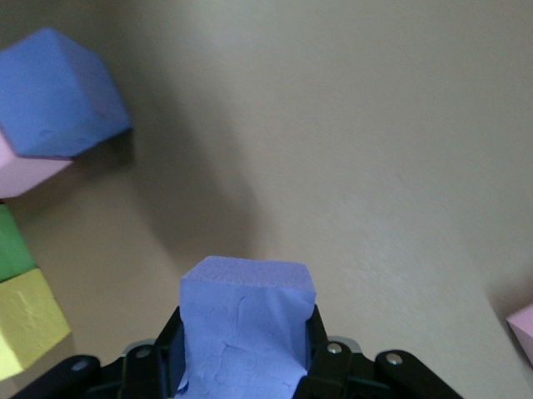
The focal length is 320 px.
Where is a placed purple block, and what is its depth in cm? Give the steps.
Pixel: (245, 309)
Endpoints: (184, 327), (305, 327)
Size in pixels = 305 - 184 = 121 px
Actual size ≈ 5.0 cm
Distance = focal length × actual size / size in pixels = 320 × 5.0 / 121 = 13.2 cm
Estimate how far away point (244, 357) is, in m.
0.132
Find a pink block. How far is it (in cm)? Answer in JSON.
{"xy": [21, 172], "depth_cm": 22.9}
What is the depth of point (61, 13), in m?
0.252
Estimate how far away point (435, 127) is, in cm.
25.3
